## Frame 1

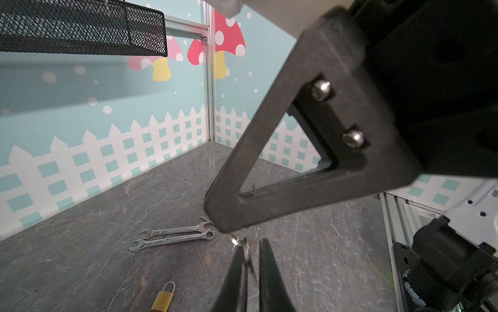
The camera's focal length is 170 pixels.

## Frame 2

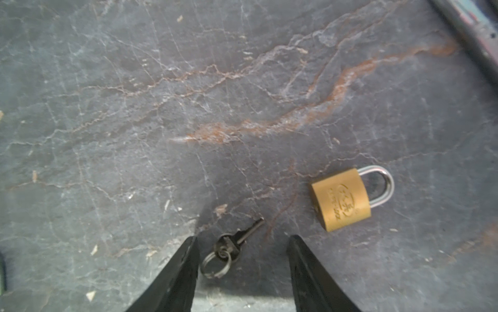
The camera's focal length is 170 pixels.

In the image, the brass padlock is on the right.
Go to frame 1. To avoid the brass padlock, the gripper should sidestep right.
